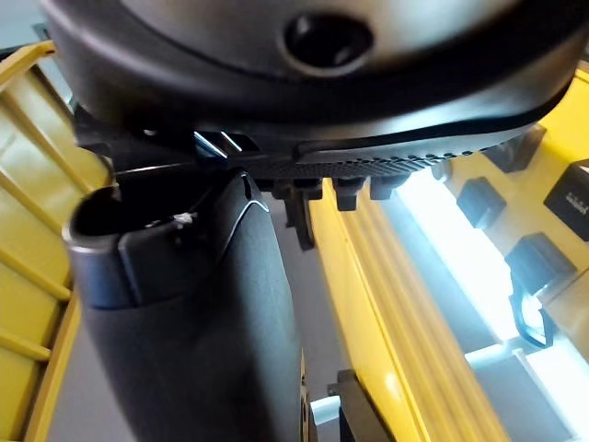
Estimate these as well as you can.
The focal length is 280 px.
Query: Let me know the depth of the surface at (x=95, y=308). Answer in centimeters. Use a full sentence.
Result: From the lens, the surface at (x=95, y=308) is about 4.7cm away.
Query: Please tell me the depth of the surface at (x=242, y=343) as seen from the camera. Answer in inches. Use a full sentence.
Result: The distance from the camera to the surface at (x=242, y=343) is 2.4in.
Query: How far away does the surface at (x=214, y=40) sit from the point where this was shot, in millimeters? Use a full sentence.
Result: In this image, the depth of the surface at (x=214, y=40) is roughly 44mm.
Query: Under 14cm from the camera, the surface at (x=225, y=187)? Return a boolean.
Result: true
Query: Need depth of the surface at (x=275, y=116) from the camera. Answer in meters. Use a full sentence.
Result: From where the picture was taken, the surface at (x=275, y=116) is about 0.053m away.
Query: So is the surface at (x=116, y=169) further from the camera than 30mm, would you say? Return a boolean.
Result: true
